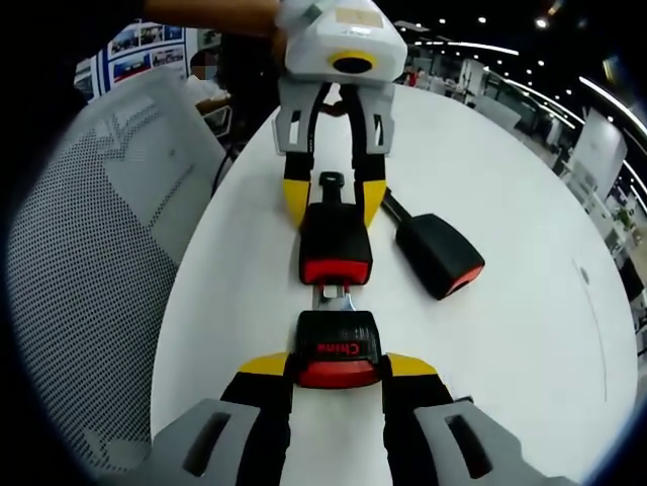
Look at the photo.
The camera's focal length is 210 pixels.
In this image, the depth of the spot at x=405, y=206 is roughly nine inches.
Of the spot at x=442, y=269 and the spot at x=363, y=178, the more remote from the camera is the spot at x=363, y=178.
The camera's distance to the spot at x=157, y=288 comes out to ten inches.
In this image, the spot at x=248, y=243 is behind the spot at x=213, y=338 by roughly two inches.
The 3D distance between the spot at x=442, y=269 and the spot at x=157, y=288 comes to fifteen inches.
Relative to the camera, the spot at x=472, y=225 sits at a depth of nine inches.
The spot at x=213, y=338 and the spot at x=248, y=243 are four inches apart.
